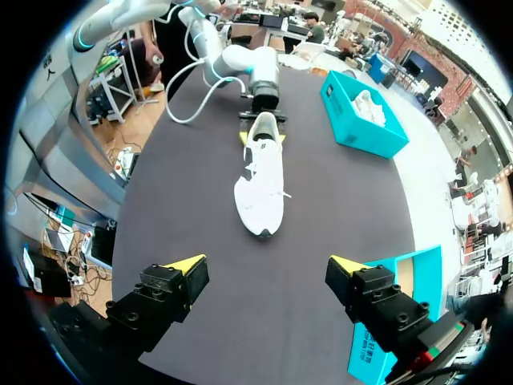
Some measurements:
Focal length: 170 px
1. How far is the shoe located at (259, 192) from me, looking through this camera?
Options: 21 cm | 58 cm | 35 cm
35 cm
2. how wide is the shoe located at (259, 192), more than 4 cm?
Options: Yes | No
Yes
